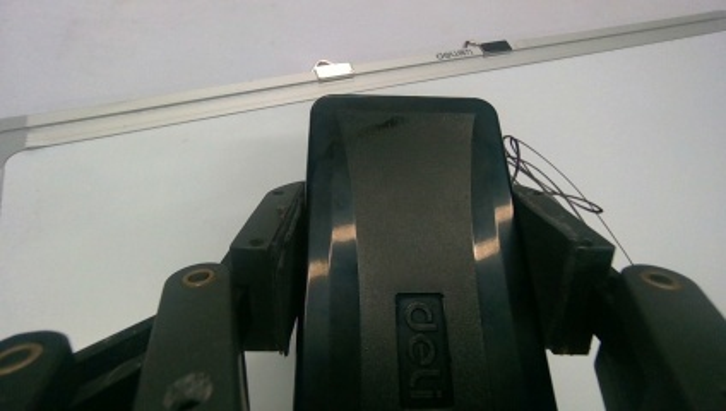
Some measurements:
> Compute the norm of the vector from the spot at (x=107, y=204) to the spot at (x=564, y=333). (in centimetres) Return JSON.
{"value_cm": 16.1}
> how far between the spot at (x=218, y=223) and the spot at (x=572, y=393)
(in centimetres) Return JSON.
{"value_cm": 14.7}
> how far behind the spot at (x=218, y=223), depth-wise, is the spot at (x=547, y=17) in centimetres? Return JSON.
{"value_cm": 10.2}
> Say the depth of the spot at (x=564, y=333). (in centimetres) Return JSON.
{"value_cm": 6.9}
